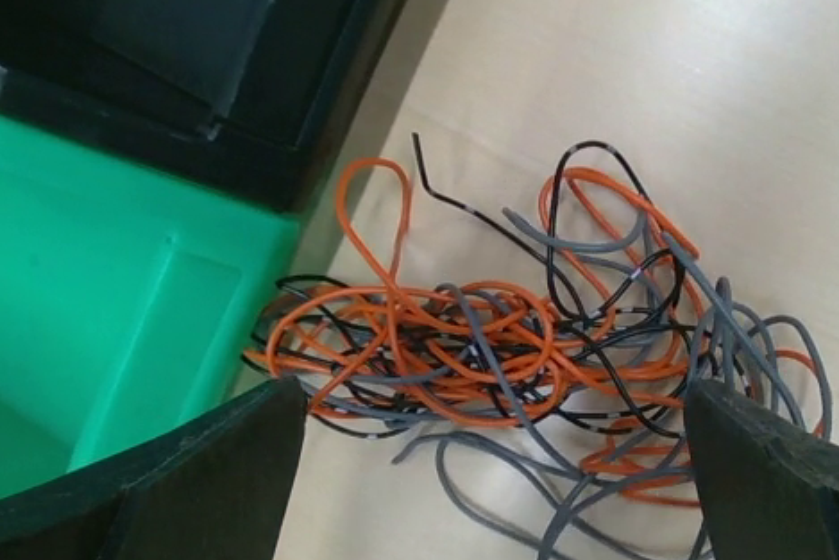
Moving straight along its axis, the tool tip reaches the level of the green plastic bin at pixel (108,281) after 63mm.
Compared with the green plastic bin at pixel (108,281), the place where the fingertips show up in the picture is lower.
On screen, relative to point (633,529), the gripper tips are higher.
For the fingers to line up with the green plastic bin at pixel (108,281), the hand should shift 122mm to the left.
